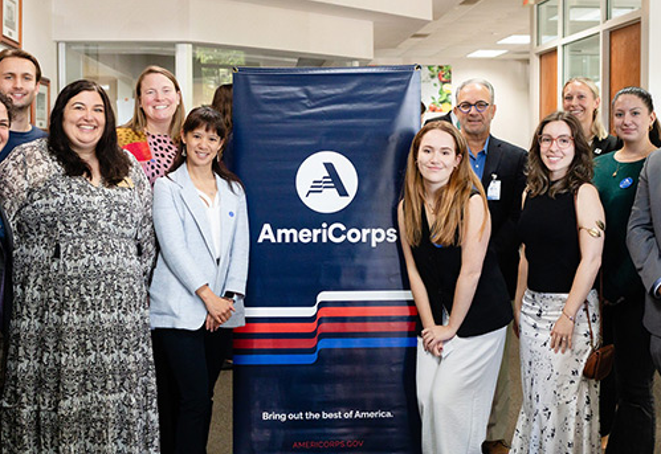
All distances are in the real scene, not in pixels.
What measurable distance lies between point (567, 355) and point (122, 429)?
163 cm

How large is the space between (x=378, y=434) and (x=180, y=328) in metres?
0.97

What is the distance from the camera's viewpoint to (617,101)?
10.6 feet

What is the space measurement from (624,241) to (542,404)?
0.78 metres

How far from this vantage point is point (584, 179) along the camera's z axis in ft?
8.99

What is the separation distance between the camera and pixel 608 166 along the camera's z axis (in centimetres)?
316

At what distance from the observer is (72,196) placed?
8.41ft

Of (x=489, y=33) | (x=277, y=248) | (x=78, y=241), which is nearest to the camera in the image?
(x=78, y=241)

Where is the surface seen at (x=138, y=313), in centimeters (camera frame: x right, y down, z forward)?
(-68, 31, 267)

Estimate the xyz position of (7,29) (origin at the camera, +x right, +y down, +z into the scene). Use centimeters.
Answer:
(-212, -130, 493)

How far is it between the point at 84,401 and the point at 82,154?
0.87 m

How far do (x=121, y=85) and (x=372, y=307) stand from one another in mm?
4021

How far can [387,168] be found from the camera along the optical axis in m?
3.06

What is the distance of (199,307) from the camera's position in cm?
279

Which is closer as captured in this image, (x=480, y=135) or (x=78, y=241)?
(x=78, y=241)

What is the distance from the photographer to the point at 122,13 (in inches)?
238

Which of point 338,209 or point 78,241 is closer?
point 78,241

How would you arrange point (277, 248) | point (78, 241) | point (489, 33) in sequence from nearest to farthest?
point (78, 241) < point (277, 248) < point (489, 33)

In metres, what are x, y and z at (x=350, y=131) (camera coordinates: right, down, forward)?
(0.08, -0.39, 3.05)

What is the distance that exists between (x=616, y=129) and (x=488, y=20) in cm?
943

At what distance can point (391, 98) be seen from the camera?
306 centimetres

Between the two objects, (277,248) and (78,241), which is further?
(277,248)

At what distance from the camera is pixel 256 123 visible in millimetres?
3038
